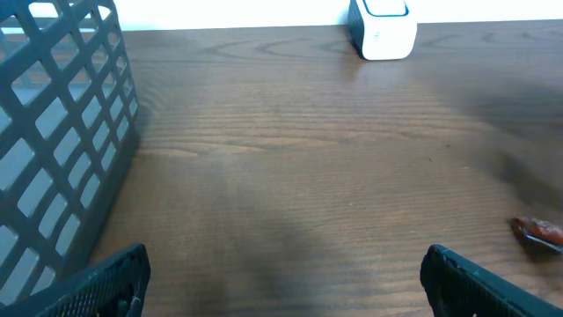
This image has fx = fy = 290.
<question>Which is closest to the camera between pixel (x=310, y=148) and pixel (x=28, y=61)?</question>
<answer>pixel (x=28, y=61)</answer>
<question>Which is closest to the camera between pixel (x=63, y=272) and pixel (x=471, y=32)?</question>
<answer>pixel (x=63, y=272)</answer>
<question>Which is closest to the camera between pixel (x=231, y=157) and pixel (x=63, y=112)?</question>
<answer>pixel (x=63, y=112)</answer>
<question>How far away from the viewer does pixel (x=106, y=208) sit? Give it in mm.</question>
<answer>245</answer>
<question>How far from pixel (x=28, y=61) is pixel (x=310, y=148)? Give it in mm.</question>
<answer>243</answer>
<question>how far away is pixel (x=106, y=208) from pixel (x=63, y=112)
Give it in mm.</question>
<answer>88</answer>
